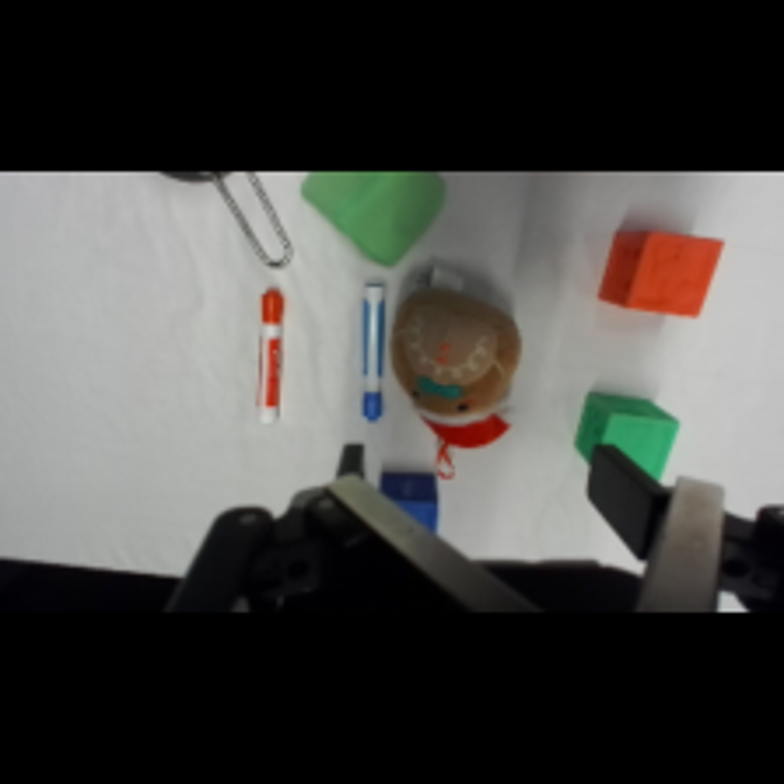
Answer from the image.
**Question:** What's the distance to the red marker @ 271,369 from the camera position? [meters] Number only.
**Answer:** 0.377

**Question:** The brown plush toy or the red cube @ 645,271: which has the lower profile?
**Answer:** red cube

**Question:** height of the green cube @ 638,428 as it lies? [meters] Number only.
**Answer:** 0.057

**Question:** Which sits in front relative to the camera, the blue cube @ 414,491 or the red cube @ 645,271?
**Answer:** red cube

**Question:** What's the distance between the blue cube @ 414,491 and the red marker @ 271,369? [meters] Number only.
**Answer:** 0.171

